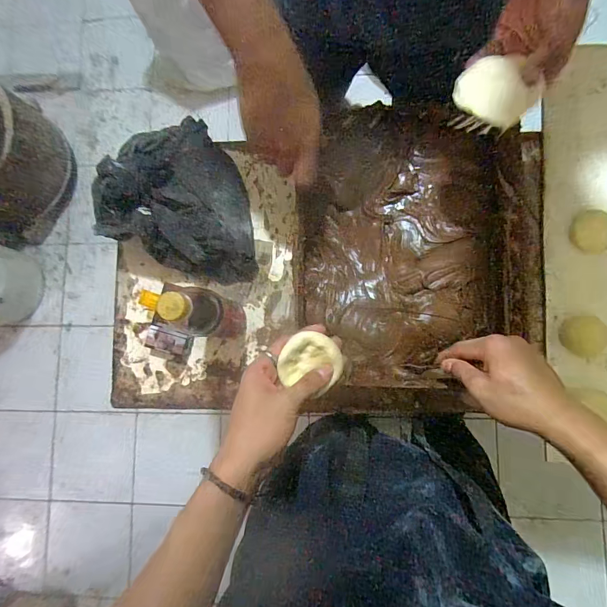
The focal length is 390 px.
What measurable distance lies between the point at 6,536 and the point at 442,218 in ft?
6.319

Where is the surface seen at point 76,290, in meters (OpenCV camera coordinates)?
(-0.894, -0.052, 1.552)

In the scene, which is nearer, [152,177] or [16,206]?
[152,177]

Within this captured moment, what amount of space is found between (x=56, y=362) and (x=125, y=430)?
43.7 centimetres

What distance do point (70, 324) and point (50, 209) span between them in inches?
18.17

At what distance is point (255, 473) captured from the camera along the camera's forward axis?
1.095ft

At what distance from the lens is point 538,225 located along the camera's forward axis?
0.550m

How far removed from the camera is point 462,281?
51.0cm

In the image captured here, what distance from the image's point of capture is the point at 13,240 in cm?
144.8

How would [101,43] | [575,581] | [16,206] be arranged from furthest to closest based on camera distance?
1. [101,43]
2. [16,206]
3. [575,581]

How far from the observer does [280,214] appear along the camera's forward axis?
582 millimetres

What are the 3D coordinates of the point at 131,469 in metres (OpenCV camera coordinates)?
(-0.632, 0.611, 1.449)

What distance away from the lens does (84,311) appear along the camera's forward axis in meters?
1.561

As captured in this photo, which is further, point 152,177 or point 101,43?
point 101,43

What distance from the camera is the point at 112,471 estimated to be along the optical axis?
1.450m

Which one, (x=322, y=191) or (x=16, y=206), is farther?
(x=16, y=206)

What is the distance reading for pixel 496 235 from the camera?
0.519 metres

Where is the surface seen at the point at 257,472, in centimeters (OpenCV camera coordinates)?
(-3.9, 14.3, 33.4)

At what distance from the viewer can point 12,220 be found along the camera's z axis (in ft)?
4.679

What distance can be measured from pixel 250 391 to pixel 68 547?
63.58 inches

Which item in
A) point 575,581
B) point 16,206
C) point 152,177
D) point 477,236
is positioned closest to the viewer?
point 477,236

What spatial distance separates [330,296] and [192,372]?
0.758ft

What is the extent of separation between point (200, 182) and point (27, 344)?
4.842 feet
